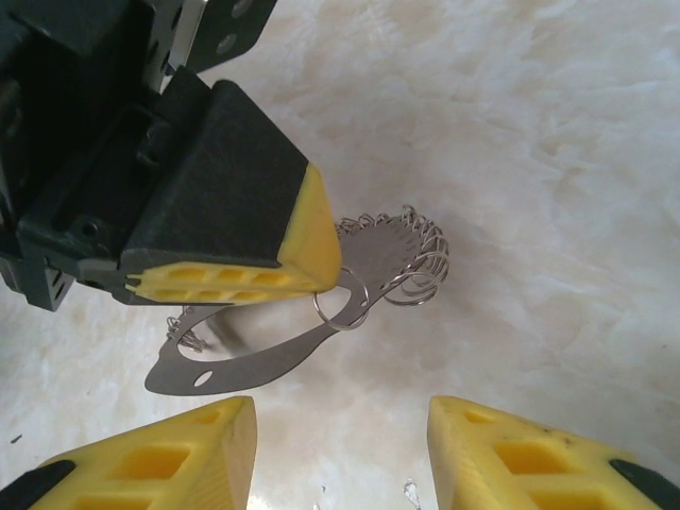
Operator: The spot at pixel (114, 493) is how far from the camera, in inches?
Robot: ~2.3 inches
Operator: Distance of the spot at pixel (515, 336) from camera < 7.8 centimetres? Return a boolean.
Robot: false
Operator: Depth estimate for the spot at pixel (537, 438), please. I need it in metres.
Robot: ~0.070 metres
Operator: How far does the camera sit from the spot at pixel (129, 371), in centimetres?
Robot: ~27.9 centimetres
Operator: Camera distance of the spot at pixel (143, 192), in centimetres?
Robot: ~10.5 centimetres
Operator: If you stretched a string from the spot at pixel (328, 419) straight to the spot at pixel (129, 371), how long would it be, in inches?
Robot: ~6.2 inches
